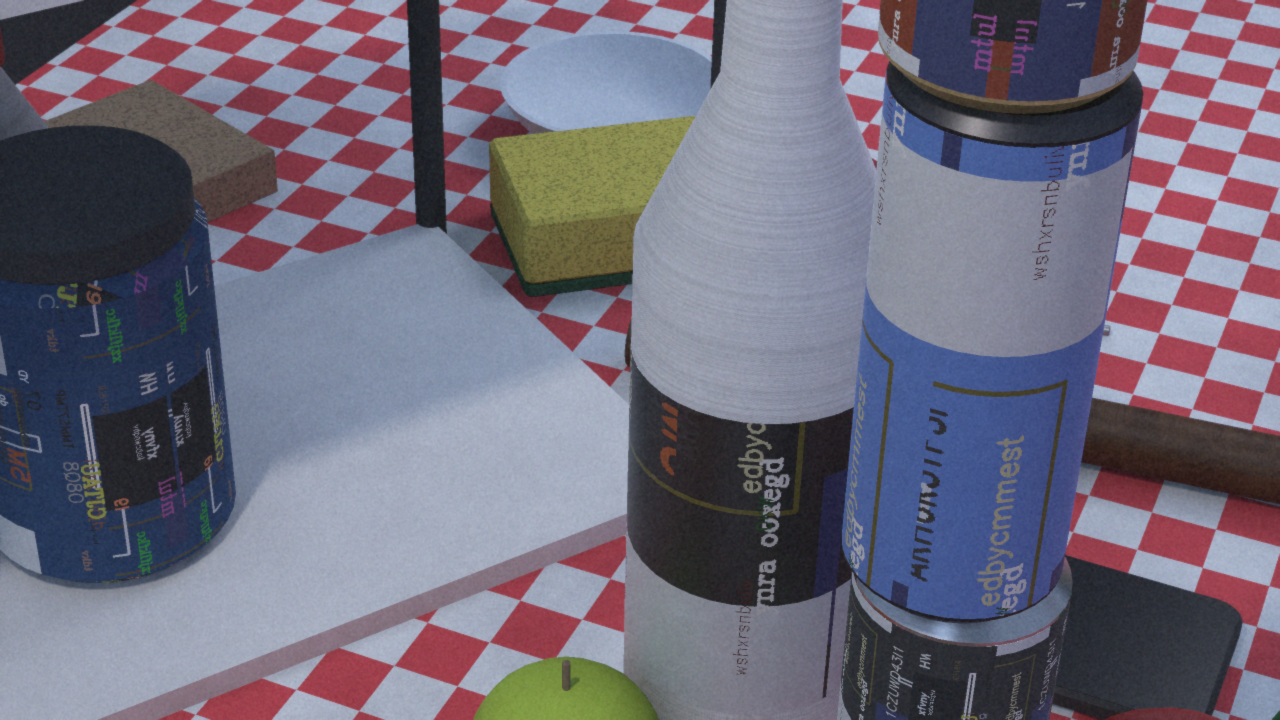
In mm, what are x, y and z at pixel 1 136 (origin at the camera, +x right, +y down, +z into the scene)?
(-217, -76, 753)

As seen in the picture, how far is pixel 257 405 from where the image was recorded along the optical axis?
0.850 meters

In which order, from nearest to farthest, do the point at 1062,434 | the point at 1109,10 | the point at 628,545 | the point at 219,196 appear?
the point at 1109,10
the point at 1062,434
the point at 628,545
the point at 219,196

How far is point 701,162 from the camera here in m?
0.593

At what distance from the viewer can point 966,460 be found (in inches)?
19.10

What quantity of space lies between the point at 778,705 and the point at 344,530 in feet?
0.631

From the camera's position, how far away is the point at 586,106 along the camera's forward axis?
1063mm

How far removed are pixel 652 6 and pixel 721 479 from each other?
0.581 m

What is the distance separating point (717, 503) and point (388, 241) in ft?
1.167

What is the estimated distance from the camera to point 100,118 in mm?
1005

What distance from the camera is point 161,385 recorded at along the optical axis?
724 mm

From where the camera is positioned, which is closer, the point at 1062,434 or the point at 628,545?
the point at 1062,434

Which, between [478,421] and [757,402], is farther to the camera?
[478,421]

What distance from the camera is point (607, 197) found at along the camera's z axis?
92.9 centimetres

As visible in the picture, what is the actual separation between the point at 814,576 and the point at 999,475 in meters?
0.168

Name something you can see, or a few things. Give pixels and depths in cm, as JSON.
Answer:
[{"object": "jar", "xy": [107, 358], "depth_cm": 70.6}]

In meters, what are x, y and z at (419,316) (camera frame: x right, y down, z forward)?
(-0.090, -0.018, 0.902)

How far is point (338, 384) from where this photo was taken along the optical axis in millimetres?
862
